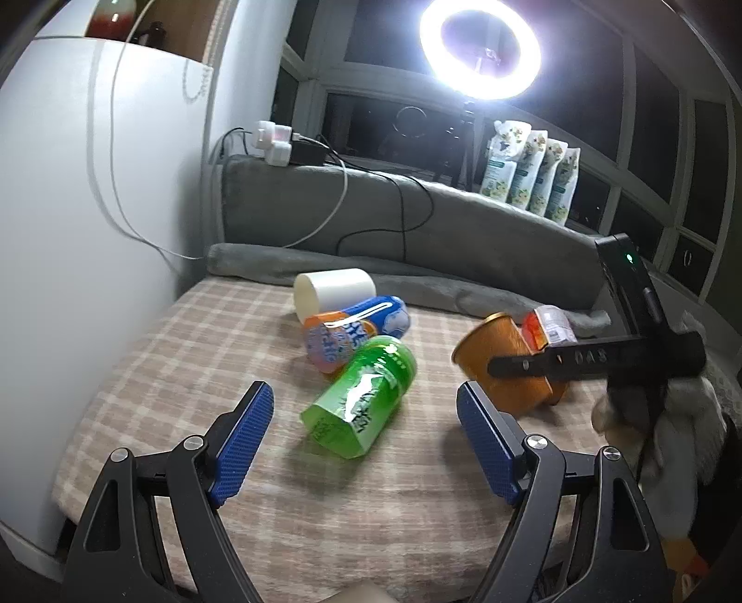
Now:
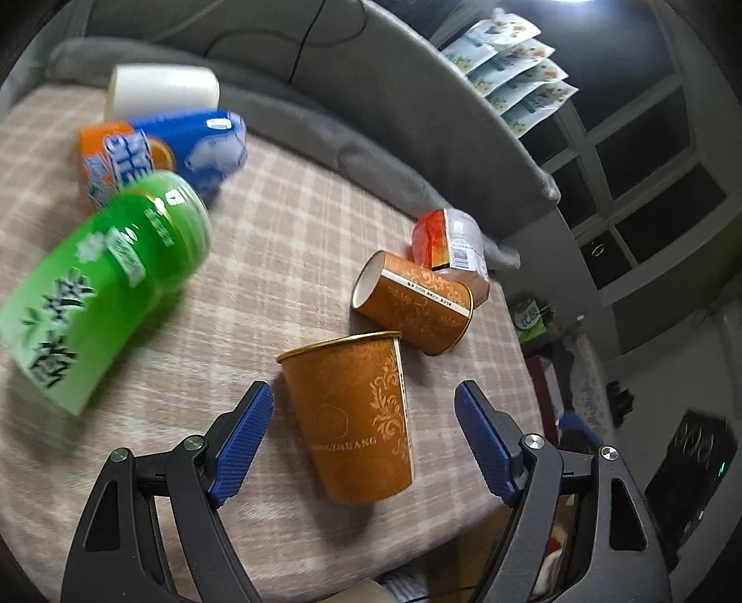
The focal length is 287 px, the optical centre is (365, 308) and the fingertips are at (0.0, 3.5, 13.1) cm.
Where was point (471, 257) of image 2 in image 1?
[561, 332]
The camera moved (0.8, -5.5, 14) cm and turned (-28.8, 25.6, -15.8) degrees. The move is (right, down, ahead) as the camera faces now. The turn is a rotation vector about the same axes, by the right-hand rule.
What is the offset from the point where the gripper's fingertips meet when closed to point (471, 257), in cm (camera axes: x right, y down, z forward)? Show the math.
Match in image 1: (561, 332)
Lens distortion: too large to triangulate
Depth by eye ≈ 26.1 cm
Right of the camera ≈ 10.3 cm
Down from the camera ≈ -5.0 cm
From the fingertips = (right, down, depth) - fingertips = (10.3, -5.0, 26.1) - (0.0, 3.5, 13.1) = (10.3, -8.5, 13.0) cm
Would the fingertips close on that exact spot? no
